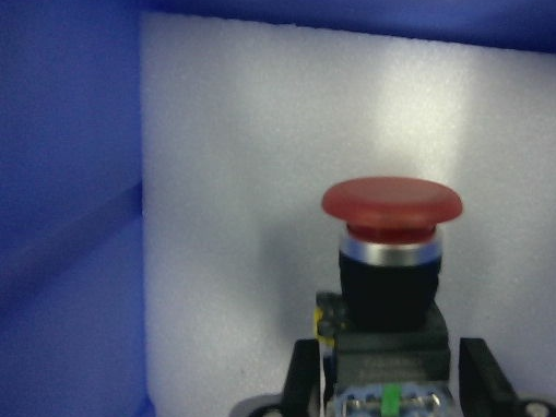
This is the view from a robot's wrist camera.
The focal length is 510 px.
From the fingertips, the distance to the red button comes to 5.9 centimetres.
